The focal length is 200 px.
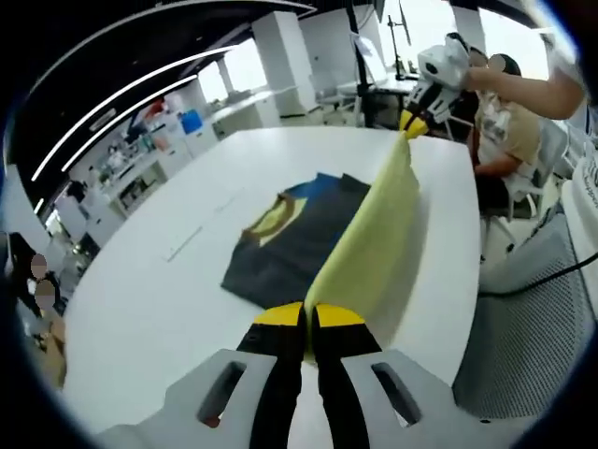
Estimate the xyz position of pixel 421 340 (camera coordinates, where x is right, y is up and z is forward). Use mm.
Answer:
(140, -147, 179)

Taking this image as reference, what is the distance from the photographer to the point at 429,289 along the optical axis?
224 mm

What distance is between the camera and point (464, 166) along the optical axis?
389 millimetres

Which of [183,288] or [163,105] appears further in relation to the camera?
[163,105]

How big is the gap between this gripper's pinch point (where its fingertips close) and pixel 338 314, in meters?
0.035

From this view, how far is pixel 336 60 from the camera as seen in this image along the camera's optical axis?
3379mm

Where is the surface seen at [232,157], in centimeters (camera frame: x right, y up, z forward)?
(-31.1, 25.9, 75.1)

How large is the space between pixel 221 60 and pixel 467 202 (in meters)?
6.537

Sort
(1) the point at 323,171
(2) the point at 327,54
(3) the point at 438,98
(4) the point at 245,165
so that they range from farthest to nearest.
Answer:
(2) the point at 327,54 > (4) the point at 245,165 > (1) the point at 323,171 > (3) the point at 438,98

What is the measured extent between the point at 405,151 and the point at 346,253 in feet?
0.732

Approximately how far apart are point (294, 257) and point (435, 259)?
0.224 m

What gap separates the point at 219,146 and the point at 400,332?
3.625ft

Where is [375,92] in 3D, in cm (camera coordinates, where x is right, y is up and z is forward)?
(26.1, 49.2, 61.4)

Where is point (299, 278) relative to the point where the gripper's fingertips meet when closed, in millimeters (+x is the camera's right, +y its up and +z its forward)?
(-9, -34, 157)

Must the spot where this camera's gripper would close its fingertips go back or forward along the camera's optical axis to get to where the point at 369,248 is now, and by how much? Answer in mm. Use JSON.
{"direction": "forward", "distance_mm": 27}

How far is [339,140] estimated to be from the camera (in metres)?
0.619

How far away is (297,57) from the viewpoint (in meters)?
3.135

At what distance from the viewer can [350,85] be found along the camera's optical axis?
1.784 meters

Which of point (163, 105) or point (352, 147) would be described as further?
point (163, 105)

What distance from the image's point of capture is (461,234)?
0.265 metres

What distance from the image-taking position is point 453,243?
10.19 inches

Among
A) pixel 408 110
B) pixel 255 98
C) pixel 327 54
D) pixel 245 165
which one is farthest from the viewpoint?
pixel 327 54

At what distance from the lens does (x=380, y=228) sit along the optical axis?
0.545 ft

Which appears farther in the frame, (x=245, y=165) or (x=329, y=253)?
(x=245, y=165)

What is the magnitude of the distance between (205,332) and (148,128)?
6.341 meters

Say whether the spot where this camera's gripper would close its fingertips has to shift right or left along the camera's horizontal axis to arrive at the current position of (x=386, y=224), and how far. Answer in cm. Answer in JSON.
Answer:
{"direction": "right", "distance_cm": 7.7}

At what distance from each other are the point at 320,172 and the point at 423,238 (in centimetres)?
28.1
